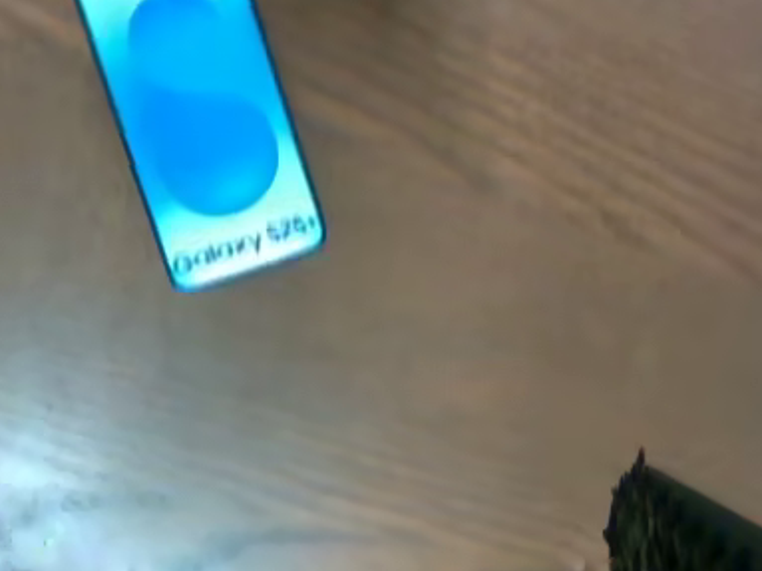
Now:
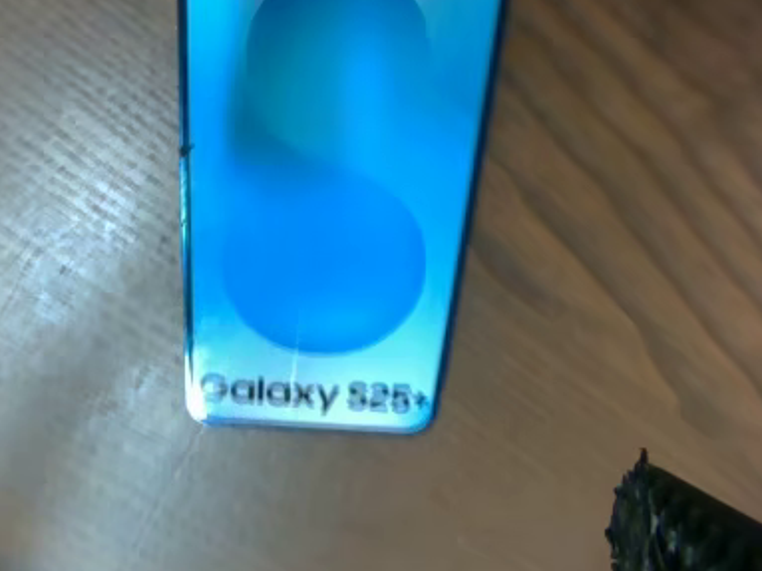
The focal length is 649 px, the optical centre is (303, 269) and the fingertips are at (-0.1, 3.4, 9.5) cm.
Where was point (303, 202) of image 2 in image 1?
[192, 119]
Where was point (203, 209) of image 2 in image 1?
[140, 145]
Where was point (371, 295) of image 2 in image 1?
[251, 161]
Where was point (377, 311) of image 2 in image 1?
[259, 170]
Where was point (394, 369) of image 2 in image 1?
[287, 204]
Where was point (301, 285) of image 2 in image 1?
[210, 170]
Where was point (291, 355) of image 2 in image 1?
[222, 219]
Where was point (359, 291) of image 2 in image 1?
[243, 161]
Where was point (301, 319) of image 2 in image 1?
[219, 192]
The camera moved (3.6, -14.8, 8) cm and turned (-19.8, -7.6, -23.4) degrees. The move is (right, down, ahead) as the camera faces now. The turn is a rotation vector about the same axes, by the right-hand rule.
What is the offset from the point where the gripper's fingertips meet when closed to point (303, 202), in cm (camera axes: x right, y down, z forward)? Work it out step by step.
In image 1: (192, 119)
Lens distortion: small
Corrected for the turn = (192, 119) rotated by (19.8, 7.6, 23.4) degrees = (396, -161)
Parallax in y = -161 − 202 = -363 px
Pixels from centre = -161 − 269 = -430 px
Depth = (focal length × move down − pixels from centre × move ahead) ÷ parallax = (649 × (-14.8) − (-430) × 8) ÷ (-363) = (-9605.2 − (-3440)) ÷ (-363) = -6165.2 ÷ (-363) = 17.0 cm
Right of the camera = (x − centre x) × depth ÷ focal length = (303 − 303) × 17.0 ÷ 649 = 0.0 cm
Down from the camera = (y − centre y) × depth ÷ focal length = (202 − 269) × 17.0 ÷ 649 = -1.8 cm
From the fingertips = (right, down, depth) − fingertips = (0.0, -1.8, 17.0) − (-0.1, 3.4, 9.5) = (0.1, -5.2, 7.5) cm
Is that point where the fingertips would close? no
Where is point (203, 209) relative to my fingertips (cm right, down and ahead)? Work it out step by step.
In image 1: (140, 145)
Lens distortion: small
Corrected for the turn = (140, 145) rotated by (19.8, 7.6, 23.4) degrees = (330, -151)
Parallax in y = -151 − 209 = -360 px
Pixels from centre = -151 − 269 = -420 px
Depth = (focal length × move down − pixels from centre × move ahead) ÷ parallax = (649 × (-14.8) − (-420) × 8) ÷ (-360) = (-9605.2 − (-3360)) ÷ (-360) = -6245.2 ÷ (-360) = 17.3 cm
Right of the camera = (x − centre x) × depth ÷ focal length = (203 − 303) × 17.3 ÷ 649 = -2.7 cm
Down from the camera = (y − centre y) × depth ÷ focal length = (209 − 269) × 17.3 ÷ 649 = -1.6 cm
From the fingertips = (right, down, depth) − fingertips = (-2.7, -1.6, 17.3) − (-0.1, 3.4, 9.5) = (-2.6, -5.0, 7.8) cm
Is that point where the fingertips would close? no
